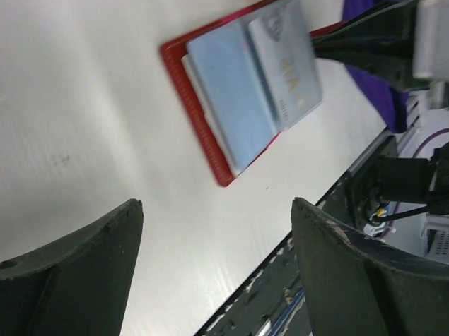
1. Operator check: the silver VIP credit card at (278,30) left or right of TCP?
Right.
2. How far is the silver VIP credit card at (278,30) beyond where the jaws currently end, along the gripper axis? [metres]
0.150 metres.
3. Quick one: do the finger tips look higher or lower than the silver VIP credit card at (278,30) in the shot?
Lower.
